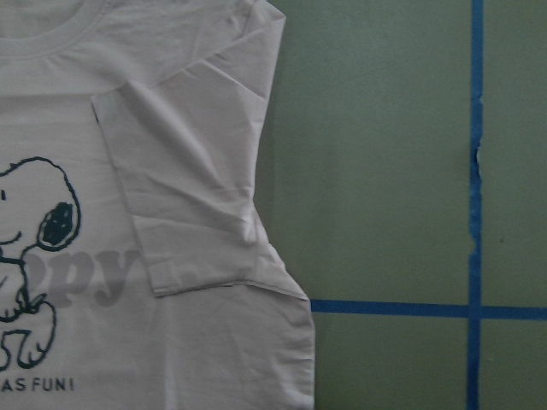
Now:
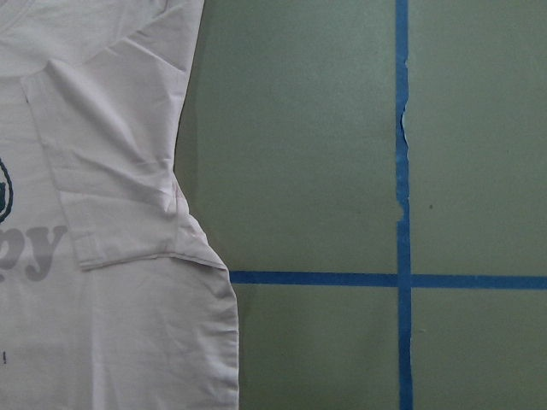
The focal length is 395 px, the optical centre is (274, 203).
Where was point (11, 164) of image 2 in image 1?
[79, 185]
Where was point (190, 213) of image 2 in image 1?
[269, 241]
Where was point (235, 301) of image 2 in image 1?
[313, 330]
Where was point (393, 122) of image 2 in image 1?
[468, 157]
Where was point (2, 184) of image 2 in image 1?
[70, 206]
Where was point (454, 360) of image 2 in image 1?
[522, 390]
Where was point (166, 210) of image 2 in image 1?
[246, 238]
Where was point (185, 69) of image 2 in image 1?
[264, 96]
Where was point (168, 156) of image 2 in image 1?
[249, 184]
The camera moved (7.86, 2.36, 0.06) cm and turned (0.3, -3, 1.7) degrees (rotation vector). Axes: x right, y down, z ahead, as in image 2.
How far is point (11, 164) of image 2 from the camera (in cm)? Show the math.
Same point in image 1: (79, 185)
Lens distortion: small
With the camera's turn undone = (79, 185) rotated by (-0.3, 3, -1.7) degrees = (104, 193)
Disparity in x = 104 - 11 = 93 px
Pixels from centre = 104 - 274 = -170 px
Depth = (focal length * move right - pixels from centre * move ahead) / disparity = (395 * 7.86 - (-170) * 0.06) / 93 = (3104.7 - (-10.2)) / 93 = 3114.9 / 93 = 33.5 cm
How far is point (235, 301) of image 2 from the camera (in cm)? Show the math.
Same point in image 1: (313, 330)
Lens distortion: small
With the camera's turn undone = (313, 330) rotated by (-0.3, 3, -1.7) degrees = (338, 332)
Disparity in x = 338 - 235 = 103 px
Pixels from centre = 338 - 274 = 64 px
Depth = (focal length * move right - pixels from centre * move ahead) / disparity = (395 * 7.86 - 64 * 0.06) / 103 = (3104.7 - 3.84) / 103 = 3100.86 / 103 = 30.1 cm
